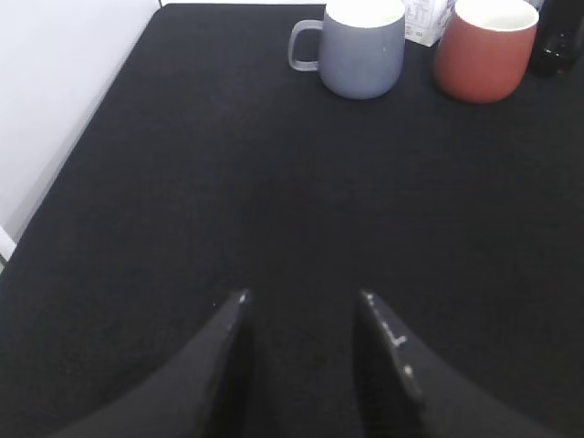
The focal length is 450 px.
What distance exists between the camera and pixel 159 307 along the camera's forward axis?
1.010 feet

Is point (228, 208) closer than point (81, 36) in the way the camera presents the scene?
Yes

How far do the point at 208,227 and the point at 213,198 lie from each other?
0.032 metres

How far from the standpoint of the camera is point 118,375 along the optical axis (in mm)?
277

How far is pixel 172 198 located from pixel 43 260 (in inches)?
4.12

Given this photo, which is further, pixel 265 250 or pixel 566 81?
pixel 566 81

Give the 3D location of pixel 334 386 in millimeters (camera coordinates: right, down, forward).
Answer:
(25, 110, 271)

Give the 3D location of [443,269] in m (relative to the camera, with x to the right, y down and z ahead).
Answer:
(0.109, 0.048, 0.325)

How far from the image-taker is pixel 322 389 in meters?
0.270

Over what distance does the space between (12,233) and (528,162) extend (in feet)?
1.508

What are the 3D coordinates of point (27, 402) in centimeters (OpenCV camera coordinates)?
(-15.6, 11.8, 26.8)

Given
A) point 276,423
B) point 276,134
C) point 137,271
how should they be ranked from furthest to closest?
point 276,134 > point 137,271 > point 276,423

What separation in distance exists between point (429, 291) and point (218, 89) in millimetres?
304

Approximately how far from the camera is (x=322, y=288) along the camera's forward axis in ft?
1.035

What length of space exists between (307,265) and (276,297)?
0.113 ft

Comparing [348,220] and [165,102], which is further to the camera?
[165,102]

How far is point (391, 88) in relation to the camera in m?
0.479

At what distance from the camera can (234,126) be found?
44.0cm

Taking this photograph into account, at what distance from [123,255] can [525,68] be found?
0.412 metres

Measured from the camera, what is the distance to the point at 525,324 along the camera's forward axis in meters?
0.296

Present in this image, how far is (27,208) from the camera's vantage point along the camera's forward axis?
41.9 cm

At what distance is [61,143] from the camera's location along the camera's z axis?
17.93 inches

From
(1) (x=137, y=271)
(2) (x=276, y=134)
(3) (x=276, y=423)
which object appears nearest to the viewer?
(3) (x=276, y=423)
